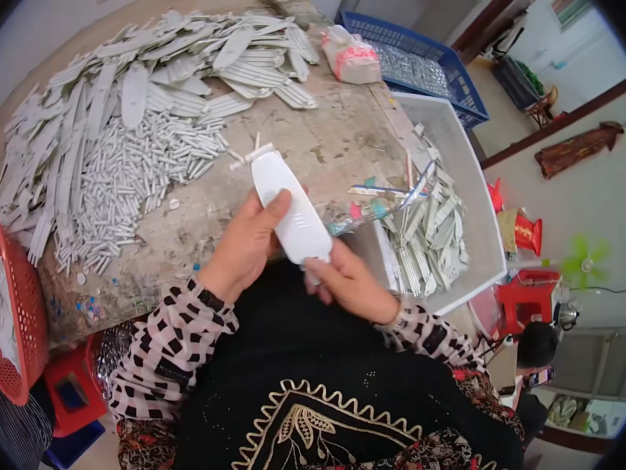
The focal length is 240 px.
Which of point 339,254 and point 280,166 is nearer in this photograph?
point 280,166

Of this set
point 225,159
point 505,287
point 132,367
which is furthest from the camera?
point 505,287

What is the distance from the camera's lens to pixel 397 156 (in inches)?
17.36

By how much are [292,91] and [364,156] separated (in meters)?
0.191

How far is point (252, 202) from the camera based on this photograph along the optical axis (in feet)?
0.862

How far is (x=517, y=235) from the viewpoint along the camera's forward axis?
1265 mm

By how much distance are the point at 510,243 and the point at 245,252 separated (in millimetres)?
1793

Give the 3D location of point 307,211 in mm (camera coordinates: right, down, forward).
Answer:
(-6, -26, 268)

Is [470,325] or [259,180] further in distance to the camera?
[470,325]

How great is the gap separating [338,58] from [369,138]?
0.185 m

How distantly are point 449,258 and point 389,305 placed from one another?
0.781 metres

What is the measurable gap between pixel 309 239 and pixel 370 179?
205 millimetres

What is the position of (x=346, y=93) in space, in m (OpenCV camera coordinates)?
(0.074, -0.302, 0.448)

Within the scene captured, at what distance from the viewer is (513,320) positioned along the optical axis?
1228mm

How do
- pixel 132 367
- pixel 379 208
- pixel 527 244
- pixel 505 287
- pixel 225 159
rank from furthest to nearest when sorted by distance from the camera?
pixel 505 287
pixel 527 244
pixel 379 208
pixel 225 159
pixel 132 367

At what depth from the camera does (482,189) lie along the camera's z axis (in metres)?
0.877

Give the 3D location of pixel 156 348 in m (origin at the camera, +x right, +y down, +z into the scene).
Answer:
(-0.165, 0.120, 0.194)

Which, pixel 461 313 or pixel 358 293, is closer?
pixel 358 293

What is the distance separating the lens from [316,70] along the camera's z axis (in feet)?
1.463

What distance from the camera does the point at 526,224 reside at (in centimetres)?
121.8

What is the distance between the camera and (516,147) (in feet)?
4.278

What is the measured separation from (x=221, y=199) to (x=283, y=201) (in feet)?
0.517

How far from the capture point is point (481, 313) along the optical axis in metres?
1.410
